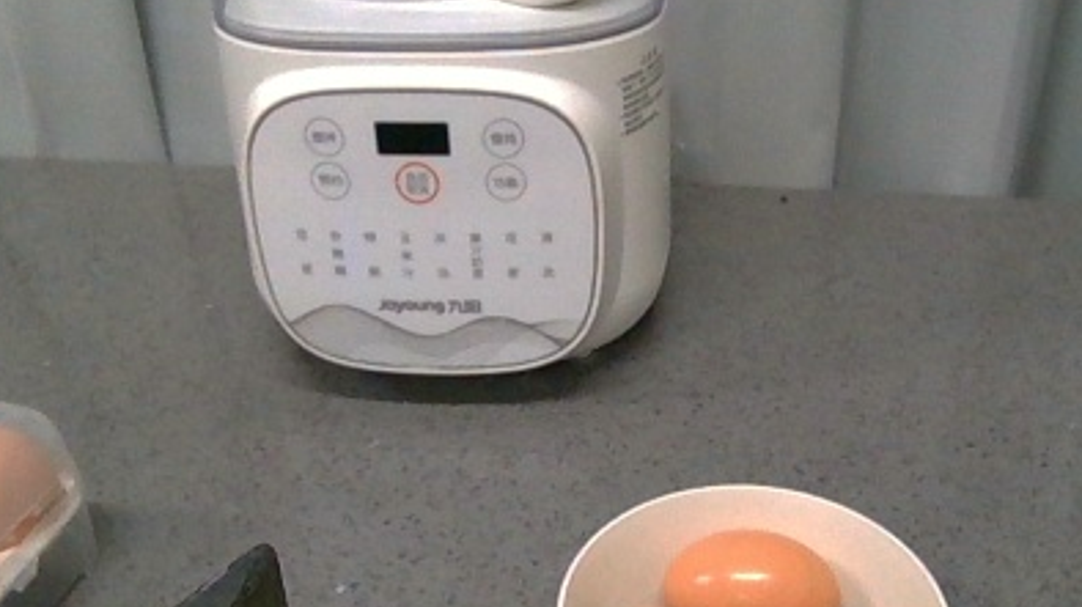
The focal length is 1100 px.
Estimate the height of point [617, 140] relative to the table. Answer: around 122 millimetres
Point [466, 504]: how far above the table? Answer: around 0 millimetres
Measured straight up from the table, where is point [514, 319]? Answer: around 50 millimetres
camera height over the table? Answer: around 287 millimetres
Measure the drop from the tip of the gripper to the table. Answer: around 217 millimetres
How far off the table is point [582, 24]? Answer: around 170 millimetres
